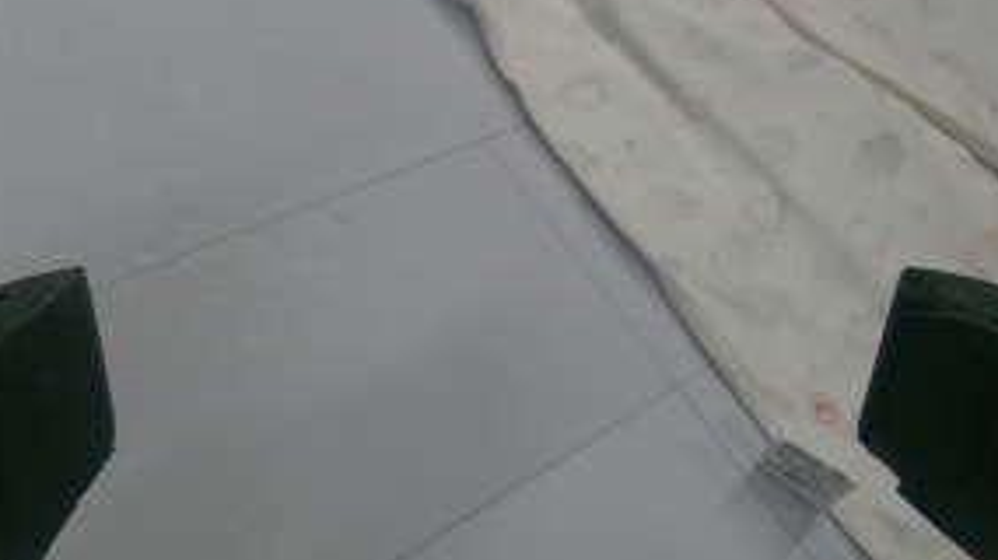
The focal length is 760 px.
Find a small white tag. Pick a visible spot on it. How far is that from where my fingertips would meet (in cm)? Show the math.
Where the fingertips would meet: at (471, 331), depth ~ 10.8 cm
Small white tag: at (817, 481), depth ~ 18.2 cm
Ahead = object depth - fingertip depth = 18.2 - 10.8 = 7.4 cm
Right of the fingertips ~ 8.7 cm
Down from the fingertips ~ 3.3 cm
Total distance = sqrt(ahead**2 + right**2 + down**2) = sqrt(7.4**2 + 8.7**2 + 3.3**2) = 11.9 cm
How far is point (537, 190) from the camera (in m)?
0.224
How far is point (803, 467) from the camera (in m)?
0.182
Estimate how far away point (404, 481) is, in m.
0.177
